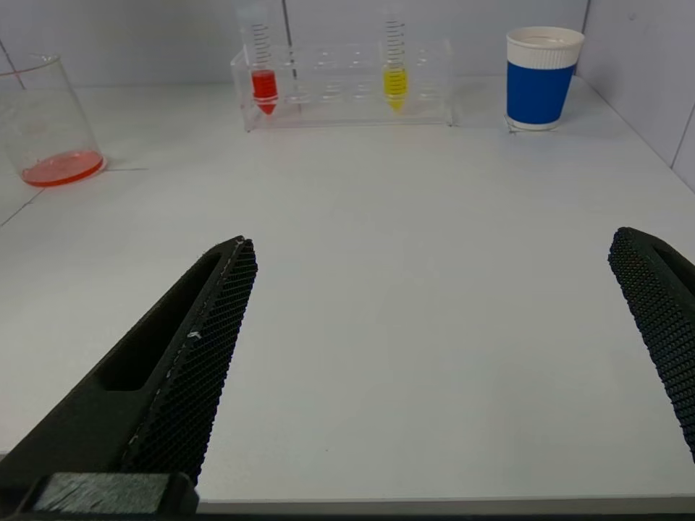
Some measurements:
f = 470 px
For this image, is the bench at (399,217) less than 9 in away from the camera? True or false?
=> False.
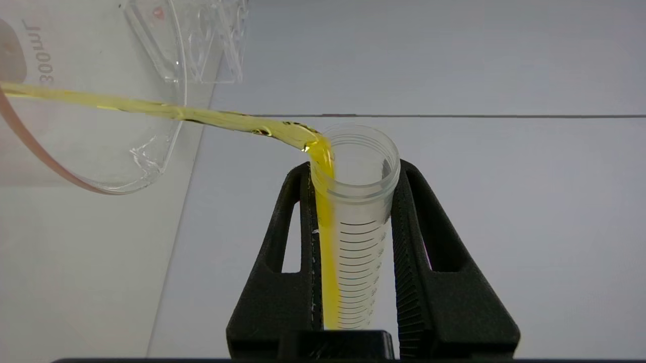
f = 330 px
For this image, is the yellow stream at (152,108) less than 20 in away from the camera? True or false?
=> True.
